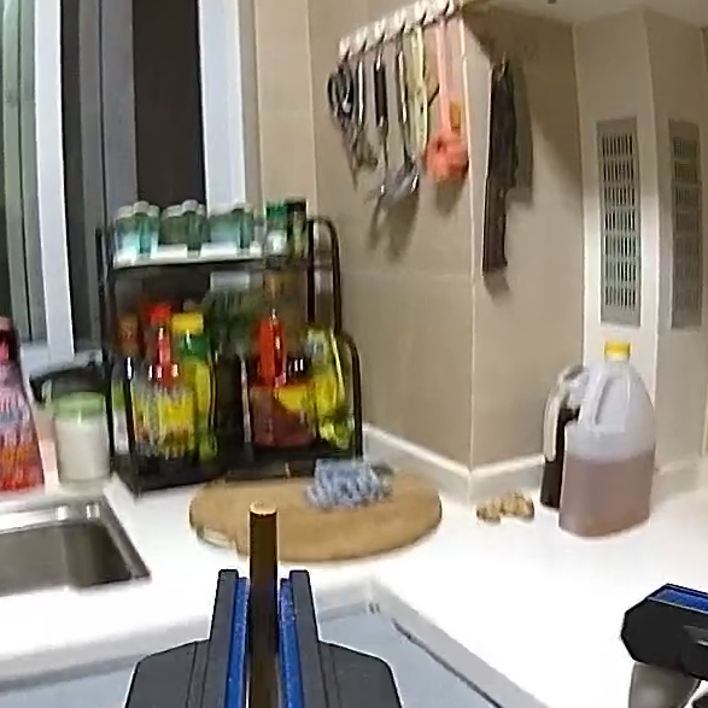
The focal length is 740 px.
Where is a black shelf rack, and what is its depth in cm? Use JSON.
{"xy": [314, 259], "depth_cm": 128.2}
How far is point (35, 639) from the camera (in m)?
0.719
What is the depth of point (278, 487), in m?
1.100
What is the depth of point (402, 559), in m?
0.888
